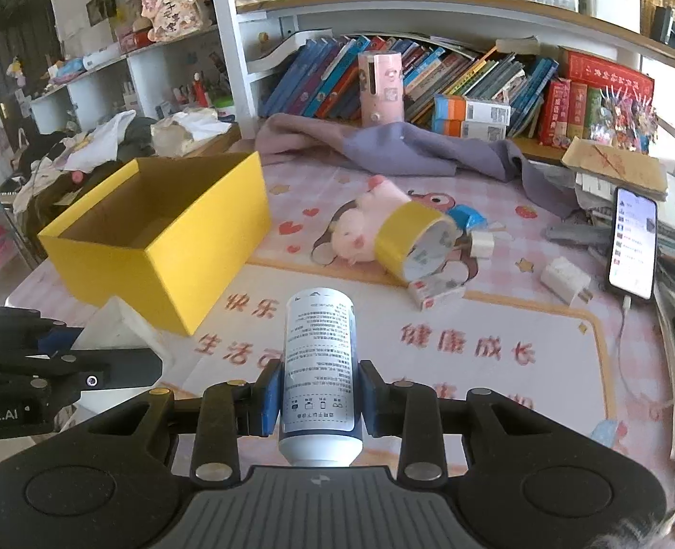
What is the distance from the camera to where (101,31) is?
89.3 cm

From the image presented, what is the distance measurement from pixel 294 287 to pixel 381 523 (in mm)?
364

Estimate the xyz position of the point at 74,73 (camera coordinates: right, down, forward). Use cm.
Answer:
(-90.0, -71.7, 83.5)

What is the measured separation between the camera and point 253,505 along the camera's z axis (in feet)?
0.154

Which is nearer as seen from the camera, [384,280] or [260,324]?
[260,324]

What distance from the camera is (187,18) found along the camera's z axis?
1.928 ft

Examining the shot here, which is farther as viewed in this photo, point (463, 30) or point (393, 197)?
point (463, 30)

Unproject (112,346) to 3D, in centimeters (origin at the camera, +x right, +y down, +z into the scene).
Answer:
(-10.5, 3.3, 14.0)

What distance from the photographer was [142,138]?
2.521 feet

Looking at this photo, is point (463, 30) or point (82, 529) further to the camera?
point (463, 30)

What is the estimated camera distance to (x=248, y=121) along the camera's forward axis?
72.9cm

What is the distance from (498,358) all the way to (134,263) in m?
0.354

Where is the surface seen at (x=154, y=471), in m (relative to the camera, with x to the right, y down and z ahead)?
(-0.032, 0.035, 0.050)

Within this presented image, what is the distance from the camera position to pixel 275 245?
18.38 inches

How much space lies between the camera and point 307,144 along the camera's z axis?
63.7 centimetres

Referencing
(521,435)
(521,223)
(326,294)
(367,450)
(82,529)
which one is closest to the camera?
(82,529)

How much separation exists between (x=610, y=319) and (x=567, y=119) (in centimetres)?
49.7

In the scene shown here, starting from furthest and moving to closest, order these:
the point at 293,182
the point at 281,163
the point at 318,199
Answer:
the point at 281,163
the point at 293,182
the point at 318,199

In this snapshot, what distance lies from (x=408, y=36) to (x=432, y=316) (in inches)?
22.30

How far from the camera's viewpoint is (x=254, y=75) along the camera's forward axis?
2.257 ft

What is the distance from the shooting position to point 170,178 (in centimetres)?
49.2

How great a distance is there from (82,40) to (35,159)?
65.0cm

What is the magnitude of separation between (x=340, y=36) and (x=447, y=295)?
58.9 centimetres
